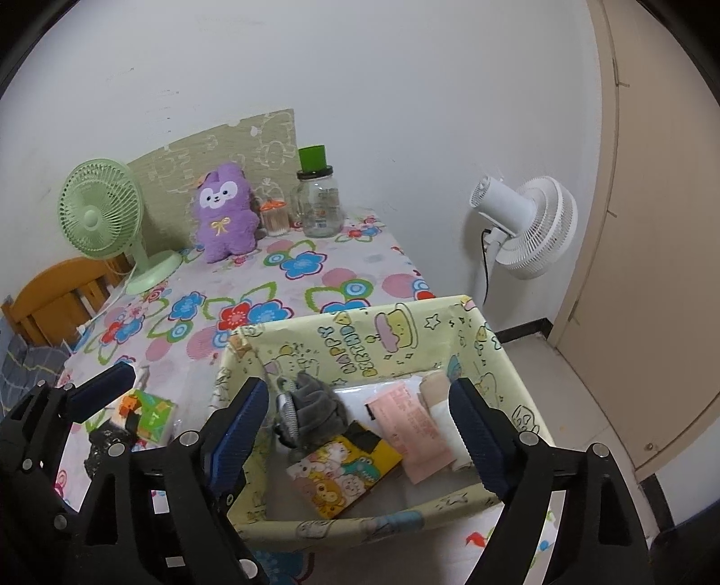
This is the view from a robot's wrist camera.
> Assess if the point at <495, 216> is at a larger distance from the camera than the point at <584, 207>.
No
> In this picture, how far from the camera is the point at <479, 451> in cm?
Approx. 7.8 centimeters
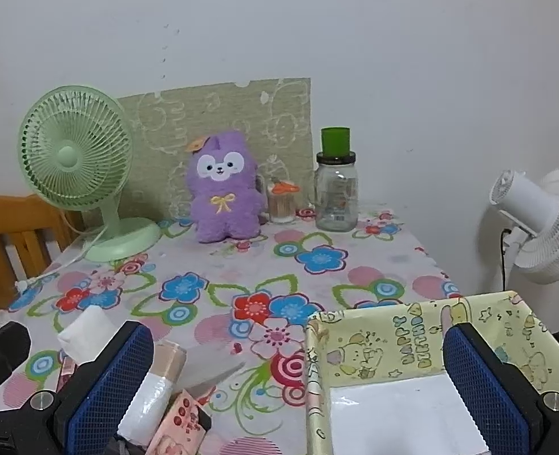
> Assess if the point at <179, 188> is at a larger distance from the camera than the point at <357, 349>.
Yes
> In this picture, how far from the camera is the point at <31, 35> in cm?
Approx. 58.4 centimeters
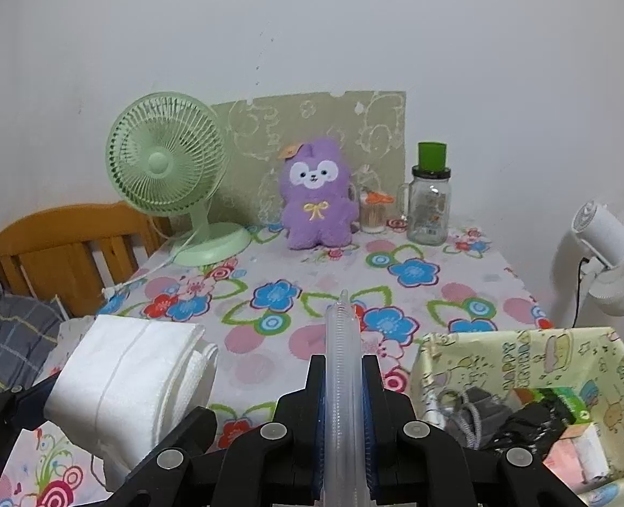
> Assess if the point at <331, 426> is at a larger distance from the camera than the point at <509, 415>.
No
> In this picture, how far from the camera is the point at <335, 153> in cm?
Approx. 64.3 centimeters
